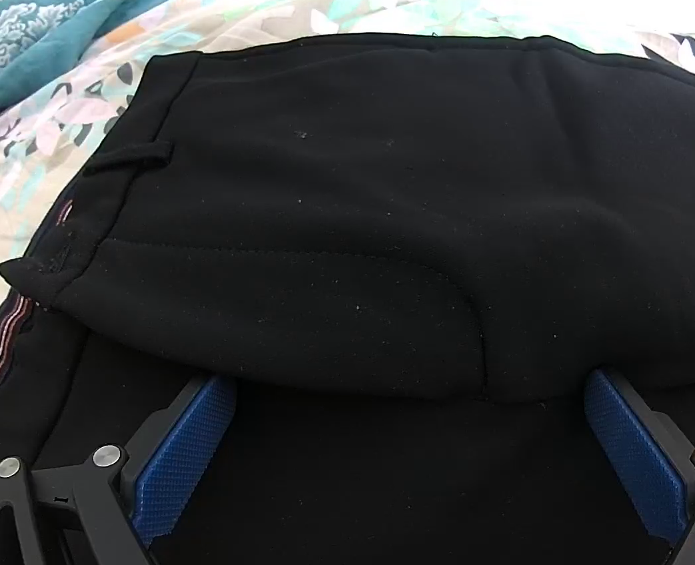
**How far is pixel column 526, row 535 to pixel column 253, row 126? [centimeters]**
Looks like 17.5 centimeters.

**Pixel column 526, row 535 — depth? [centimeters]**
It's about 8.5 centimeters away.

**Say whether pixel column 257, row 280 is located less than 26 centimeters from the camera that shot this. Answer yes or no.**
yes

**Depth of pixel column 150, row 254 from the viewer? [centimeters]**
Estimated at 12.8 centimeters.

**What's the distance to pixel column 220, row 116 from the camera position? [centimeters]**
Around 17.1 centimeters.

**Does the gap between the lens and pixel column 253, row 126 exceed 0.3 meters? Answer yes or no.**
no

